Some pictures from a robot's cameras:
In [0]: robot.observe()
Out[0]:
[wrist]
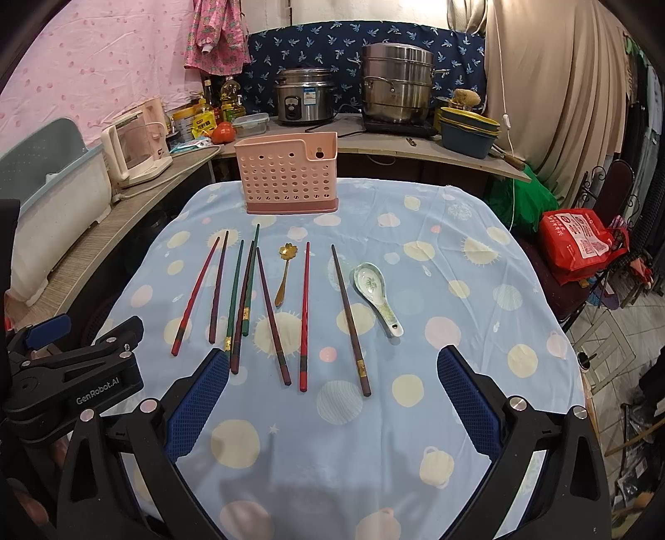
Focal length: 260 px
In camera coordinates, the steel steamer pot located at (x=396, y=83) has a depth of 67.7 cm.
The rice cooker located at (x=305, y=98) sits 83.2 cm from the camera.
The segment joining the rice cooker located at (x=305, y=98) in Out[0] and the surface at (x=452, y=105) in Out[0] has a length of 60.4 cm.
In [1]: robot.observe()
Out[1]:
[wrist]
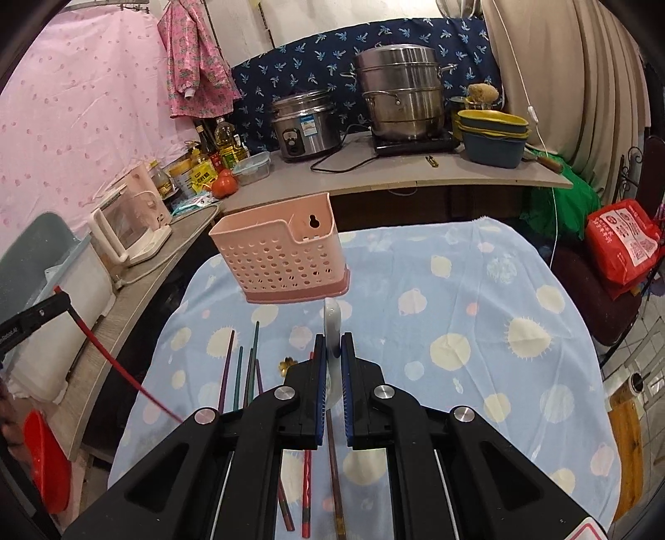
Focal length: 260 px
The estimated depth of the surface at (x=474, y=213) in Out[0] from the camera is 45.2 cm.
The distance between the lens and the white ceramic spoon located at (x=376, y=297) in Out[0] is 32.4 cm.
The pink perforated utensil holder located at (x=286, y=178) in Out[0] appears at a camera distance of 43.7 cm.
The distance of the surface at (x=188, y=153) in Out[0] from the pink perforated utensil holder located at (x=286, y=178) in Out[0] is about 55.4 cm.
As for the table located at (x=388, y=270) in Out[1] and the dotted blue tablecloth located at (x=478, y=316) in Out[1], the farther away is the table.
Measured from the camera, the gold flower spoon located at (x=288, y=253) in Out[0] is 39.0 cm away.
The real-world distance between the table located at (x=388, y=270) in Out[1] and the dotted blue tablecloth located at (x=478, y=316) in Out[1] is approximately 16.1 cm.
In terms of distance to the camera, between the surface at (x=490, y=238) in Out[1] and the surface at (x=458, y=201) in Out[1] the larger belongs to the surface at (x=458, y=201) in Out[1].
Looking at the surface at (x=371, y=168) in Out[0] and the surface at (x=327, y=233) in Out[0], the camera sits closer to the surface at (x=327, y=233) in Out[0].
